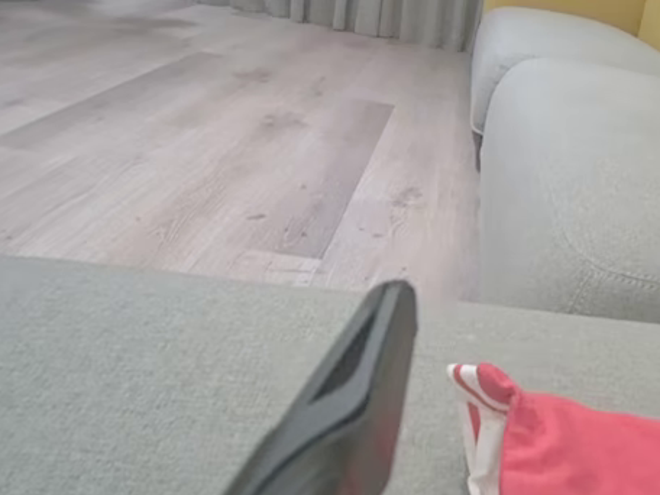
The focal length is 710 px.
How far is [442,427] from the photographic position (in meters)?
0.288

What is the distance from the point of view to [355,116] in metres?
2.162

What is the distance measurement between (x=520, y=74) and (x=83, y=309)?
115.7cm

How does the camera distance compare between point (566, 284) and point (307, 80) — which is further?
point (307, 80)

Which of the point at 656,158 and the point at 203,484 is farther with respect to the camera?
the point at 656,158

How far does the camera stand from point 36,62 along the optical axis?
2.283 metres

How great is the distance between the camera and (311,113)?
2136 millimetres

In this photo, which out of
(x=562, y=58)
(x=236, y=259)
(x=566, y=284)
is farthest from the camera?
(x=562, y=58)

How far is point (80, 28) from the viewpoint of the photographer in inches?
109.06

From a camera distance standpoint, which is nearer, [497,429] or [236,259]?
[497,429]

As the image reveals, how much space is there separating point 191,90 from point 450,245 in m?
1.117

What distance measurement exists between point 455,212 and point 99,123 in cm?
85.4

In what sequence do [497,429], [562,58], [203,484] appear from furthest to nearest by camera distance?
1. [562,58]
2. [203,484]
3. [497,429]

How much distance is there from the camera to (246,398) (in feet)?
1.018

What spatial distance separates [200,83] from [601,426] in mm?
2165

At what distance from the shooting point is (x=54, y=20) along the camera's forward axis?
9.327ft

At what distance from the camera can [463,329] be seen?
1.237ft

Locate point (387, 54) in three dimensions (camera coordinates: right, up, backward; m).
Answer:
(0.249, 0.855, -3.184)

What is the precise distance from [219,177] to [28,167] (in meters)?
0.335

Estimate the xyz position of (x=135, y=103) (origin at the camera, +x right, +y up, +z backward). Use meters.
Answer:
(-0.477, 0.371, -2.031)

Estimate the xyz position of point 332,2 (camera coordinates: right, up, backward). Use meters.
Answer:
(0.016, 1.198, -3.586)

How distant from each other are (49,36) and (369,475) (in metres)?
2.775

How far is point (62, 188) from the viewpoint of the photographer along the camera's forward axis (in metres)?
1.468
